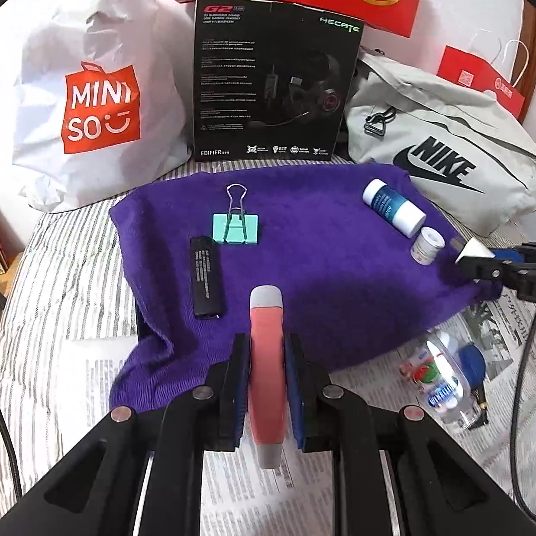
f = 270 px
Picture this frame reflected across its horizontal center line. On which side of the blue-and-white bottle at (393, 212), right or left, does the black lighter land?
Answer:
Left
Where should a robot be, left or right of the Miniso bag at (97, 95), to pull it away from the side edge of the picture it's nearest?
Answer:
Right
A puck slides from the Miniso bag at (97, 95) horizontally toward the right border of the image. Will it go over the image's central vertical line?
Answer:
Yes
A robot computes the horizontal offset from the black lighter to the blue-and-white bottle at (393, 212) in image pixels, with x increasing rightward. Is that offset negative or positive?
Answer:
Positive
